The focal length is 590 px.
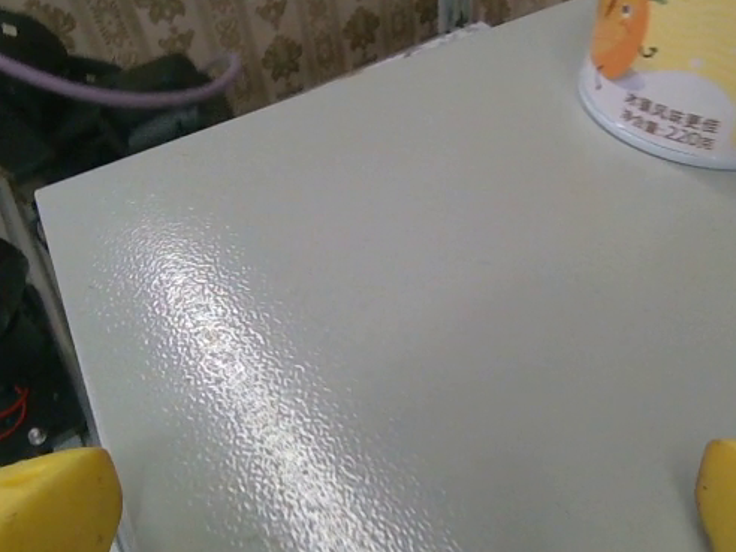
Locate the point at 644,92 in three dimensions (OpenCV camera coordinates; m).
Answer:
(0.076, -0.050, 0.153)

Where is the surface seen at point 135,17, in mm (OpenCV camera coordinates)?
(-290, -323, 728)

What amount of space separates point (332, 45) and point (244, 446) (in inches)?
35.06

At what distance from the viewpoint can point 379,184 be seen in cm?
15.7

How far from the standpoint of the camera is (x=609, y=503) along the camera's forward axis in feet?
0.322

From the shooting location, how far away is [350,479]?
105 mm

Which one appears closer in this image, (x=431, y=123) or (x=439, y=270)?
(x=439, y=270)

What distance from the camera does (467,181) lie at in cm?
15.5

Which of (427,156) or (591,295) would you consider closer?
(591,295)

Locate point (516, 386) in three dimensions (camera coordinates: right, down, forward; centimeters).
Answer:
(2.9, 2.2, 11.4)

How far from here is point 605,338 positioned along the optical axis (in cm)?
11.9

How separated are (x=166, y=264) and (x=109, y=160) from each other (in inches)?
9.81

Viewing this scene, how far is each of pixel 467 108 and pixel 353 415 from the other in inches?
4.21

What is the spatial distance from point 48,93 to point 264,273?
0.270 metres

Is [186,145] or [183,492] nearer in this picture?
[183,492]

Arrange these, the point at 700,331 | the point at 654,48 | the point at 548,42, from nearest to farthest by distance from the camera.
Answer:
the point at 700,331, the point at 654,48, the point at 548,42

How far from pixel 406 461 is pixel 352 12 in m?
0.901

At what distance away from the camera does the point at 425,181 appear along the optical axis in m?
0.157

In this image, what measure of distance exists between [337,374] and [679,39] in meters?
0.117

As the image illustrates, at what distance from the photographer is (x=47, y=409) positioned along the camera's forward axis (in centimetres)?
52.2

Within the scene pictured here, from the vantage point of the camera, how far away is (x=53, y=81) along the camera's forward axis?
0.322 meters

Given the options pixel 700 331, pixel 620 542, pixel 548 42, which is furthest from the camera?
pixel 548 42

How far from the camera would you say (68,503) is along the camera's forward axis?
0.280 ft
